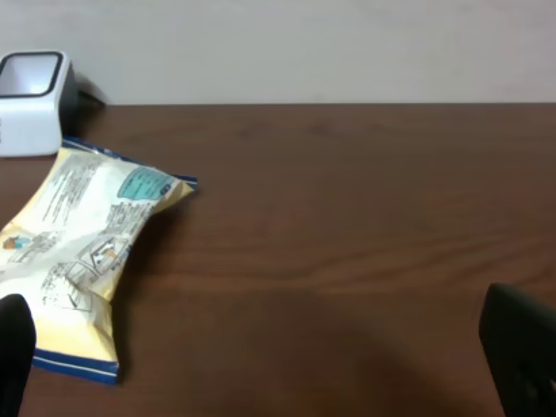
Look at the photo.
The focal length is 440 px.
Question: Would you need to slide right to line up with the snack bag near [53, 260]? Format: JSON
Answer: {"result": false}

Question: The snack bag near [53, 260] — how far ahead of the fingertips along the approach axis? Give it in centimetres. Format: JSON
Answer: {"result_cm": 16.4}

